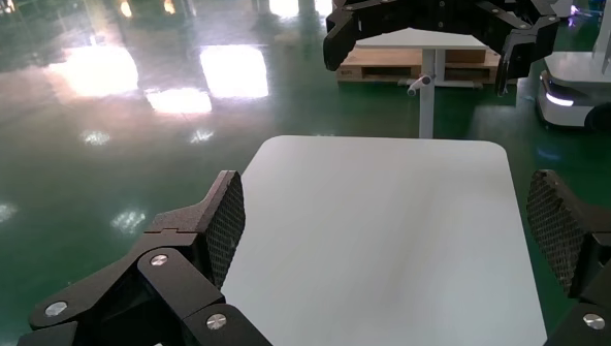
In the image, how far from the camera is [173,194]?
2508 mm

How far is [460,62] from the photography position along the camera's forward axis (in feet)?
10.237

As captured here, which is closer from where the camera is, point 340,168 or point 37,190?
point 340,168

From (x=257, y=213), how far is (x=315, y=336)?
281mm

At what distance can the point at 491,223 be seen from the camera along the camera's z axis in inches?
31.11

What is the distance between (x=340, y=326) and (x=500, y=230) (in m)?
0.345

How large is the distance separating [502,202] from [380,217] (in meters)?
0.242

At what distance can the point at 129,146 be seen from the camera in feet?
9.577

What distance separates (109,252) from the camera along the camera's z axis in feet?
7.161

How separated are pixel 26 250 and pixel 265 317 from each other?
2.019 m

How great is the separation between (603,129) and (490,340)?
8.057ft

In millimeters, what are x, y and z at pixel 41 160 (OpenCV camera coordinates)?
(-1572, -77, 2846)

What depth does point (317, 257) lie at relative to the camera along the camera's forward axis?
29.35 inches

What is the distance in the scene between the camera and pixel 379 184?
0.904 m

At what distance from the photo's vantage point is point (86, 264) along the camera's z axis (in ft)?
7.020

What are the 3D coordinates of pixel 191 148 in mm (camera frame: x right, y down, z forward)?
(-700, -156, 2867)

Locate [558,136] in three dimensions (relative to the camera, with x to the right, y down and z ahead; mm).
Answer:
(1457, -207, 2443)

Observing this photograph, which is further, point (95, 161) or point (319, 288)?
point (95, 161)

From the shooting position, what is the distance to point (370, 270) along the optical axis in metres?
0.718

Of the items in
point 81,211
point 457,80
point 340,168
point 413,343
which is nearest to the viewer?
point 413,343

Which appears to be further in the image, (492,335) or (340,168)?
(340,168)

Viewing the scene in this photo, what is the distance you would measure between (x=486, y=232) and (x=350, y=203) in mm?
253

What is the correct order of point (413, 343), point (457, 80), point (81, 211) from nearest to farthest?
point (413, 343)
point (81, 211)
point (457, 80)
